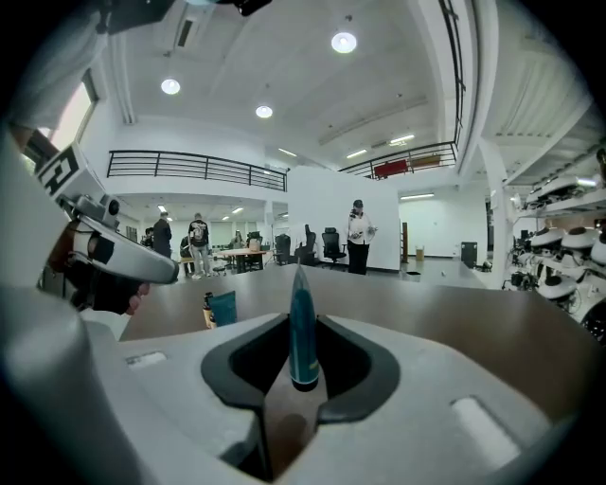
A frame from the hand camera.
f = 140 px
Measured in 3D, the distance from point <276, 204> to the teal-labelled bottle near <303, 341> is 20.0 feet.
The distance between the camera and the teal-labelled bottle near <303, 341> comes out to 0.3 feet.
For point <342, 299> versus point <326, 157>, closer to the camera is point <342, 299>.
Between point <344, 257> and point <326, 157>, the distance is 21.5 feet.
